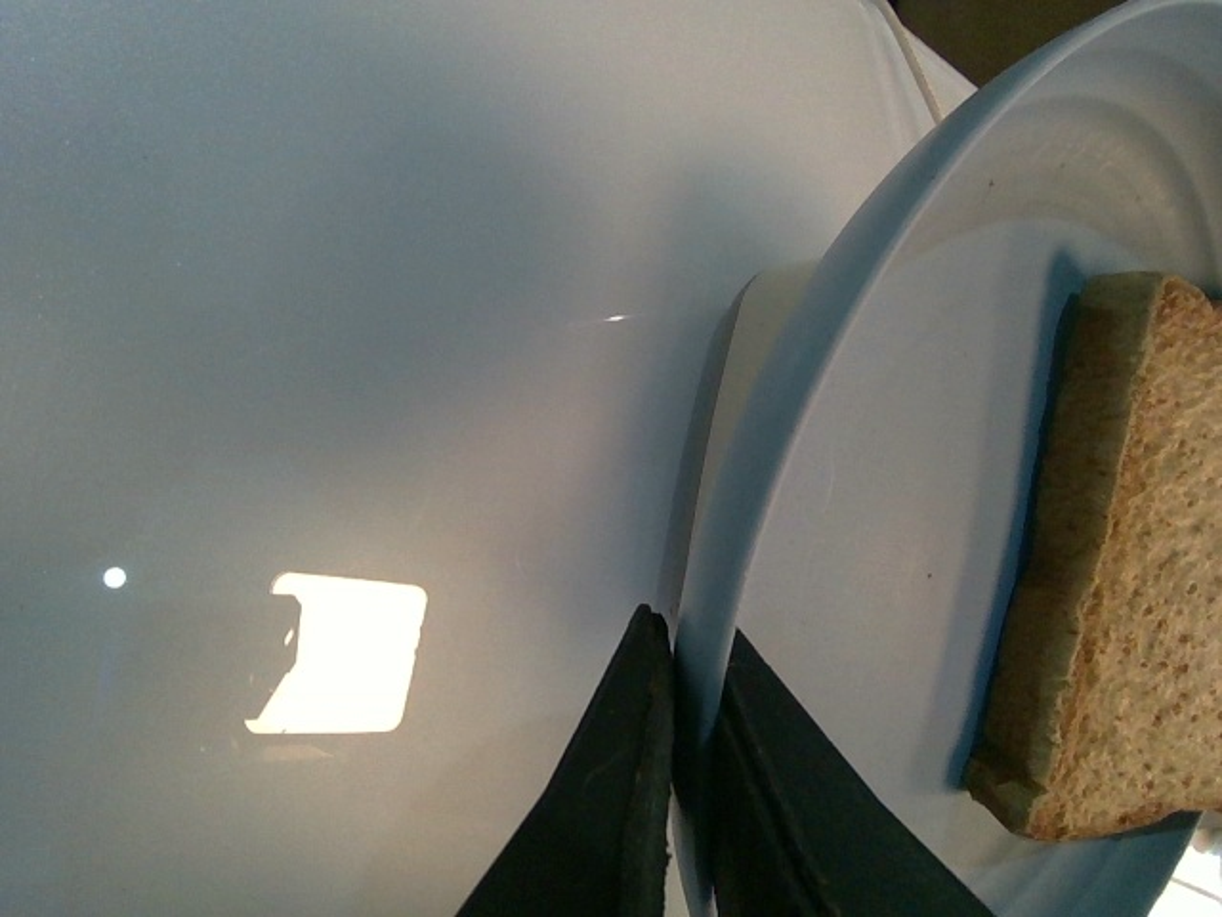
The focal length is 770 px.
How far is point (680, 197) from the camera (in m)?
0.435
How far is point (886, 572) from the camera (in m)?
0.133
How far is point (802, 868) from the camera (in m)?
0.062
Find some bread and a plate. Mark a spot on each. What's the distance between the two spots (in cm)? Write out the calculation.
Bread: at (1100, 734), depth ≈ 15.2 cm
Plate: at (854, 543), depth ≈ 12.6 cm
Offset in the image plane ≈ 7.2 cm
Depth offset = 15.2 − 12.6 = 2.6 cm
Straight-line distance = √(offset in the image plane² + depth offset²) = √(7.2² + 2.6²) = 7.7 cm
